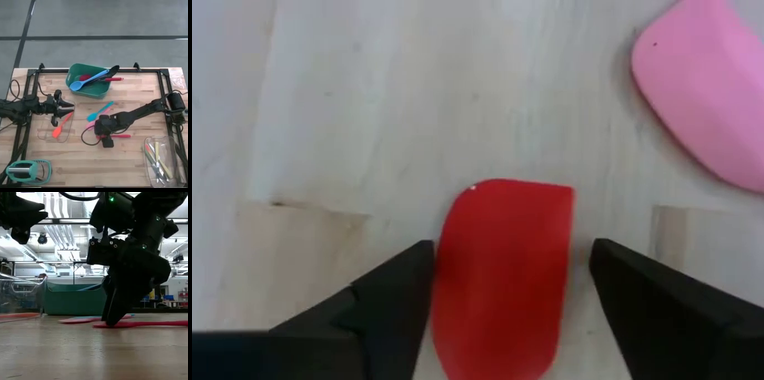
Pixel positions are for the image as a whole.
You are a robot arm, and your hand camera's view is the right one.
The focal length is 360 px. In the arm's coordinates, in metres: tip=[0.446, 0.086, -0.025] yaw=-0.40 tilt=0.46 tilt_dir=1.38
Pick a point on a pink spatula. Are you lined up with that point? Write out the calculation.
Pink spatula: at (724, 101)
Spot straight below the gripper: (523, 258)
Error right in the picture ≈ 0.054 m
Error up in the picture ≈ 0.042 m
Picture right, in the arm's axes = (cos(yaw), sin(yaw)) = (cos(-0.40), sin(-0.40)) = (0.921, -0.389)
Picture up, in the arm's axes = (-sin(yaw), cos(yaw)) = (0.389, 0.921)
Move = error right × picture right + error up × picture up = 0.054 × (0.921, -0.389) + 0.042 × (0.389, 0.921) = (0.066, 0.018) m
New position = tip + move = (0.446, 0.086) + (0.066, 0.018) = (0.512, 0.104) m
Length of the move = √(0.066² + 0.018²) = 0.068 m
Lined up (within 0.02 m)? 0.068 ≥ 0.02, so no
